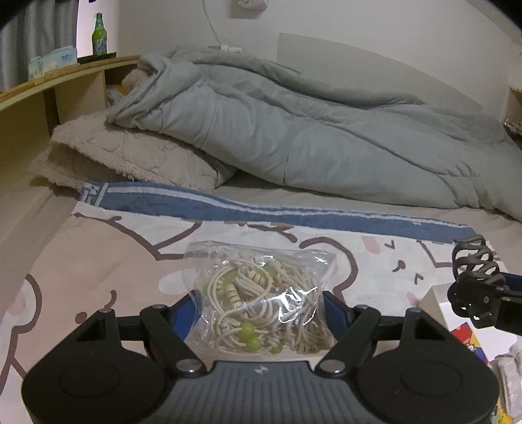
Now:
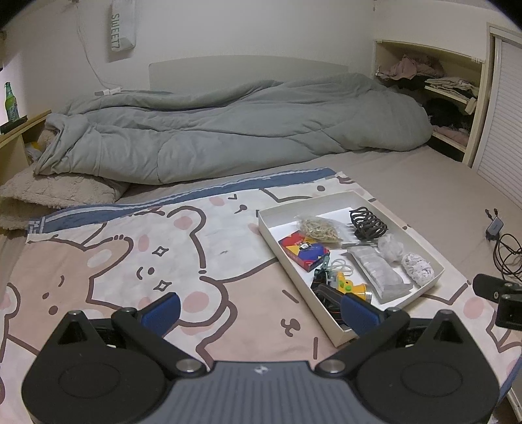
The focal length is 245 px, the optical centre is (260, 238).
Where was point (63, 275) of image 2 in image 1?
[115, 291]
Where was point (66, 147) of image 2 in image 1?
[161, 96]
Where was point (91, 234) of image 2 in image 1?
[173, 234]
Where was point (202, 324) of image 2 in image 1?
out of view
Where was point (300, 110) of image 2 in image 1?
[451, 145]
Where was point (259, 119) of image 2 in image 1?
[413, 141]
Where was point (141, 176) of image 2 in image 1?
[261, 167]
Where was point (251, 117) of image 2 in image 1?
[405, 135]
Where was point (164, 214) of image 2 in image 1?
[295, 241]
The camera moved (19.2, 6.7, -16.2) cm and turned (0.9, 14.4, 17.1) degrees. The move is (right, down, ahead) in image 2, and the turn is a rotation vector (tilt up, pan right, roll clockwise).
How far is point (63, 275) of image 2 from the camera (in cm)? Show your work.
Same point in image 1: (115, 291)
Lens distortion: too large to triangulate
Depth by eye ≈ 40.3 cm
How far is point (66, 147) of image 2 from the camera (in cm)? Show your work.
Same point in image 1: (161, 96)
Lens distortion: too large to triangulate
Depth by eye ≈ 47.9 cm
